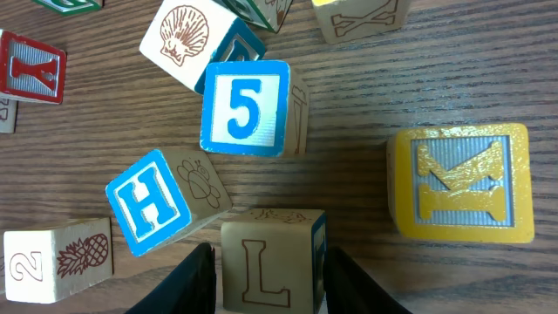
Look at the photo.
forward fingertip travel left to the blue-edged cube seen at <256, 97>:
1.6 cm
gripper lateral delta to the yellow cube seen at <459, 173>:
4.7 cm to the right
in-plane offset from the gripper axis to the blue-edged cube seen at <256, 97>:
0.6 cm to the left / 5.1 cm up
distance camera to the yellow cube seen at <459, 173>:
7.2 cm
